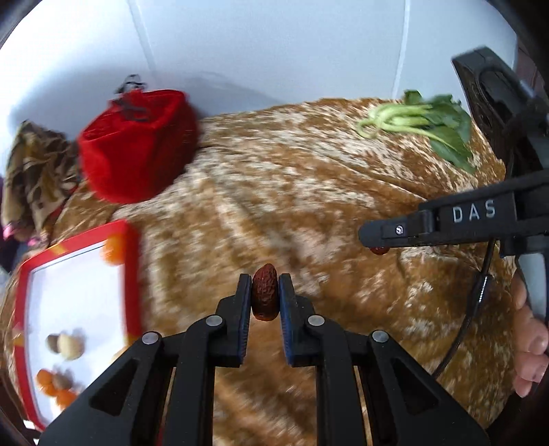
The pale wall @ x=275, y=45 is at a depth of 218mm.
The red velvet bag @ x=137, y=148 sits 180mm from the camera.
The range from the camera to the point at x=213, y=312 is 157mm.
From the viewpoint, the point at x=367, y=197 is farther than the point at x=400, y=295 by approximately 49mm.
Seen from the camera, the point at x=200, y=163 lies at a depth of 246mm.
